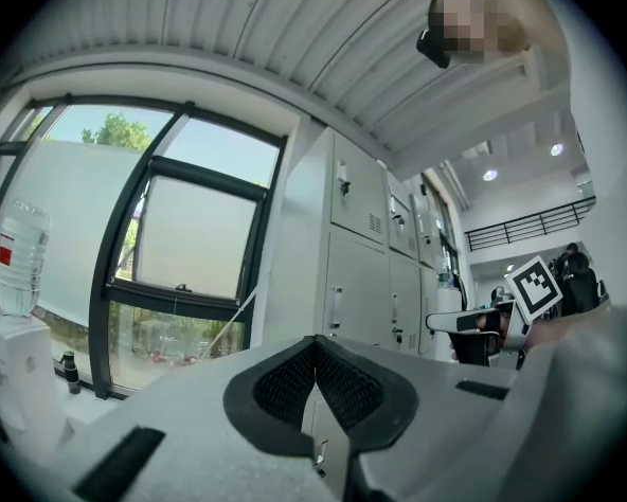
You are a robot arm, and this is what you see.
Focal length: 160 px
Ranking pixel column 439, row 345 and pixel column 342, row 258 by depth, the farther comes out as pixel column 439, row 345.
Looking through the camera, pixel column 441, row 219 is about 430.8 cm away.
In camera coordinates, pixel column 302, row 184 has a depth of 63.5 cm.
